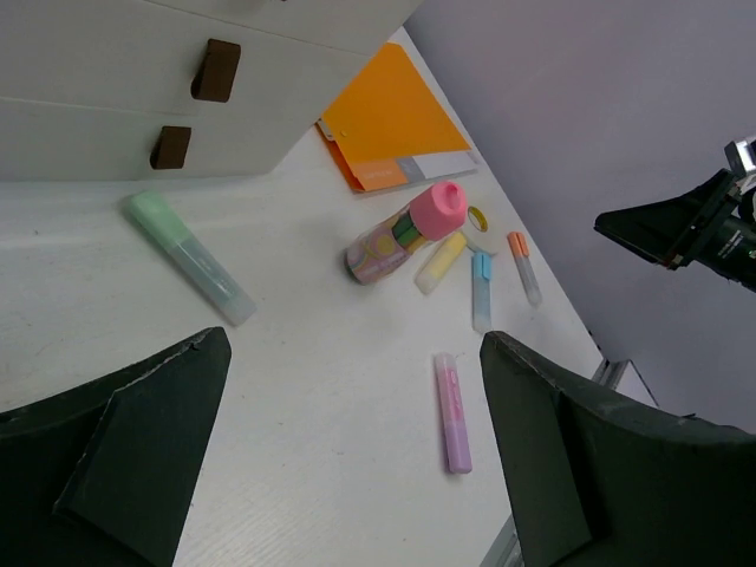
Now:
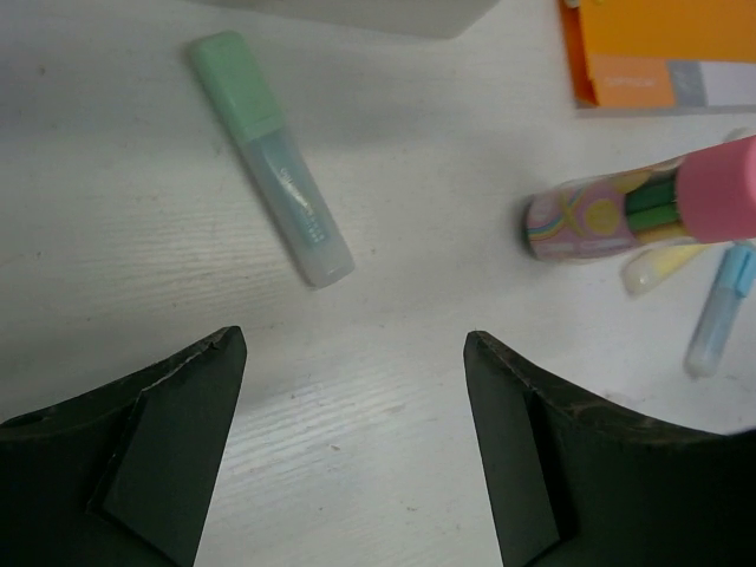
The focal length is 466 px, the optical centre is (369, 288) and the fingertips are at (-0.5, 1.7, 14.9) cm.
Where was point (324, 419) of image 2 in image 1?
[267, 408]
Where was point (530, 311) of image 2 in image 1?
[369, 315]
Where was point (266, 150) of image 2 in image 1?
[186, 250]
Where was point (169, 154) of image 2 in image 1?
[125, 266]
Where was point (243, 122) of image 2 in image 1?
[171, 235]
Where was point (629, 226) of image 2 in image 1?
[399, 244]
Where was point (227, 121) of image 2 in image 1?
[157, 239]
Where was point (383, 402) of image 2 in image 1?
[300, 389]
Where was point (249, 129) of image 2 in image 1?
[173, 240]
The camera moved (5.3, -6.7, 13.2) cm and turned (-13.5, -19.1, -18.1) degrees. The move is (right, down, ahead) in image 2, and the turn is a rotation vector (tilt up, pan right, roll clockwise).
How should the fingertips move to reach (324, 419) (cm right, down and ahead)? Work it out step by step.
In image 1: (267, 408)
Lens distortion: small
With the camera's turn undone = (267, 408) rotated by (13.5, 19.1, 18.1) degrees = (409, 283)
Disparity in y = 283 − 419 = -136 px
Pixels from centre = 283 − 288 = -5 px
Depth = (focal length × move down − pixels from centre × move ahead) / disparity = (466 × (-6.7) − (-5) × 13.2) / (-136) = (-3122.2 − (-66)) / (-136) = -3056.2 / (-136) = 22.5 cm
Right of the camera = (x − centre x) × depth / focal length = (324 − 369) × 22.5 / 466 = -2.2 cm
Down from the camera = (y − centre y) × depth / focal length = (419 − 288) × 22.5 / 466 = 6.3 cm
From the fingertips = (right, down, depth) − fingertips = (-2.2, 6.3, 22.5) − (-0.5, 1.7, 14.9) = (-1.7, 4.6, 7.6) cm
Would the fingertips close on that exact spot? no
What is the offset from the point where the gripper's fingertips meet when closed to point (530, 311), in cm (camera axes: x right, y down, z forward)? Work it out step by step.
In image 1: (369, 315)
Lens distortion: small
With the camera's turn undone = (369, 315) rotated by (13.5, 19.1, 18.1) degrees = (538, 228)
Disparity in y = 228 − 311 = -83 px
Pixels from centre = 228 − 288 = -60 px
Depth = (focal length × move down − pixels from centre × move ahead) / disparity = (466 × (-6.7) − (-60) × 13.2) / (-83) = (-3122.2 − (-792)) / (-83) = -2330.2 / (-83) = 28.1 cm
Right of the camera = (x − centre x) × depth / focal length = (530 − 369) × 28.1 / 466 = 9.7 cm
Down from the camera = (y − centre y) × depth / focal length = (311 − 288) × 28.1 / 466 = 1.4 cm
From the fingertips = (right, down, depth) − fingertips = (9.7, 1.4, 28.1) − (-0.5, 1.7, 14.9) = (10.2, -0.3, 13.2) cm
Would the fingertips close on that exact spot? no
